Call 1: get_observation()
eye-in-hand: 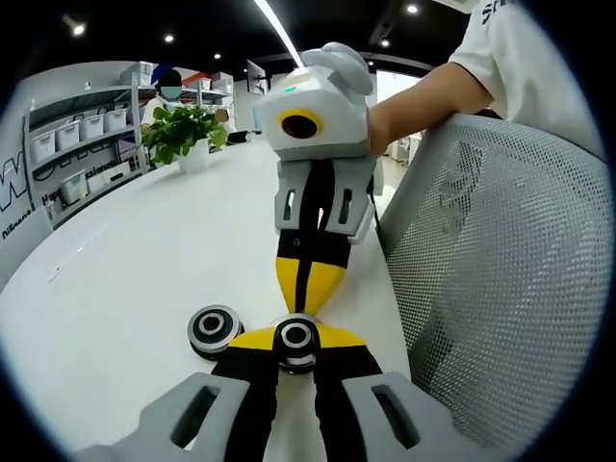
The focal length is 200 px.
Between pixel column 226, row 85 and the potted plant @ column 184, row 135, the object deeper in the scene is pixel column 226, row 85.
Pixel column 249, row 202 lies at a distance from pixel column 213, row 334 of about 28.5 cm.
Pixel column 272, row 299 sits 17.1 cm from the camera.
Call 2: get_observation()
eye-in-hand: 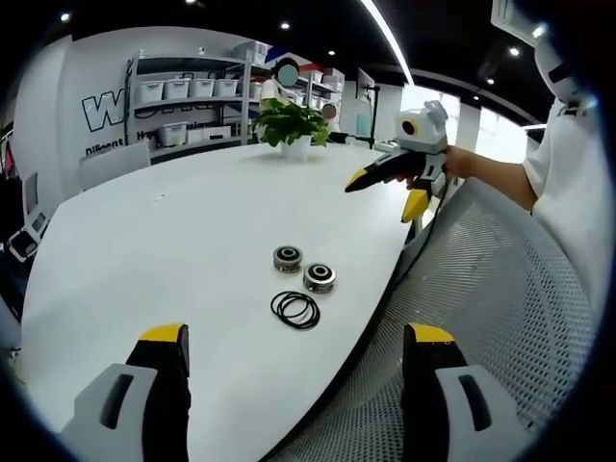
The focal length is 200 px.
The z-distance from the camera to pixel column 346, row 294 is 25.4 cm.
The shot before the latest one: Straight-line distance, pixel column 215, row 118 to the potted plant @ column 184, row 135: 13.9 cm.
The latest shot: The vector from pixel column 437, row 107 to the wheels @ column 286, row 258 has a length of 31.1 cm.
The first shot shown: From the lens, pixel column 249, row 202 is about 36.8 cm away.
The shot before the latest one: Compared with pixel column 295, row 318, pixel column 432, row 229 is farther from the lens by 4.7 cm.
